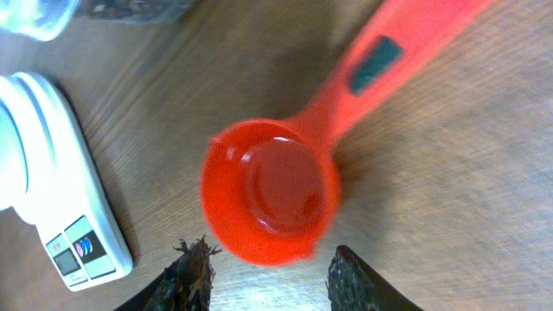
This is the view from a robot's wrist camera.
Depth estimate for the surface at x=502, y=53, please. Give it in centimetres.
about 8.5 cm
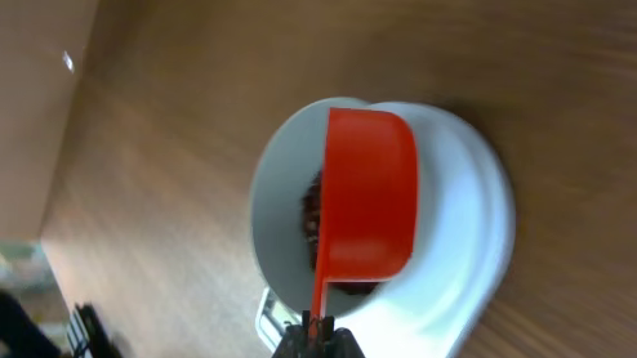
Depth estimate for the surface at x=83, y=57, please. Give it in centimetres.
about 86.4 cm
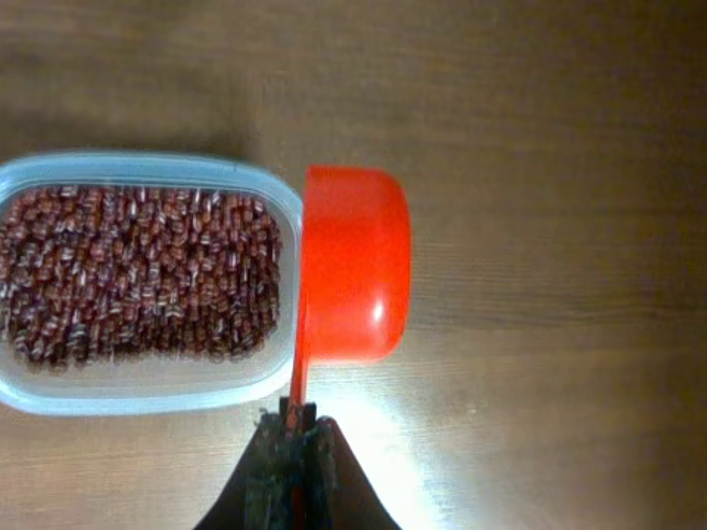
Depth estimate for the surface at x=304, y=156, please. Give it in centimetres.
about 30.2 cm
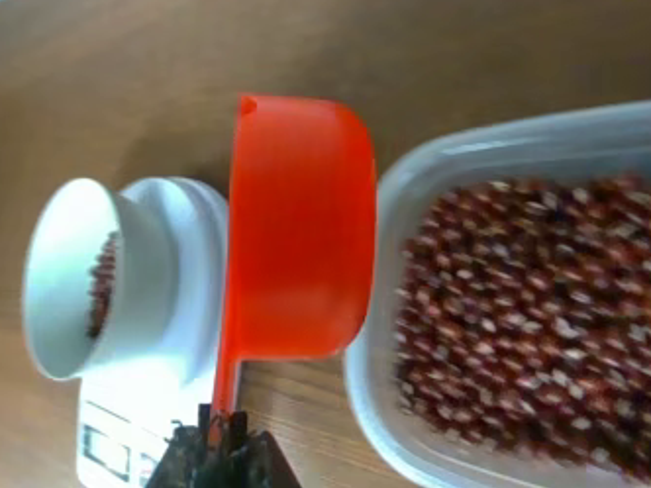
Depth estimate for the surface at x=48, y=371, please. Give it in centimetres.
about 36.4 cm
